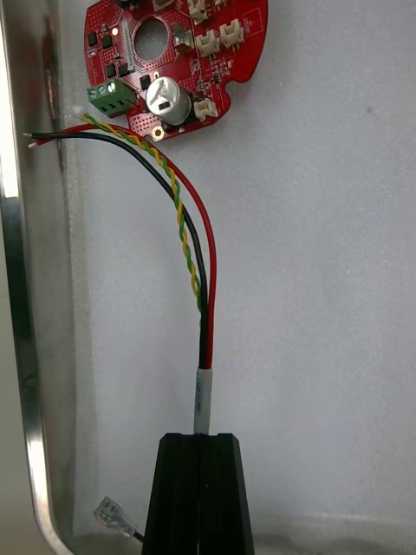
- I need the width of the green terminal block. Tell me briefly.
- Best guess: 0.8 inches.
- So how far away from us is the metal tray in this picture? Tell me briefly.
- Roughly 6.4 inches.
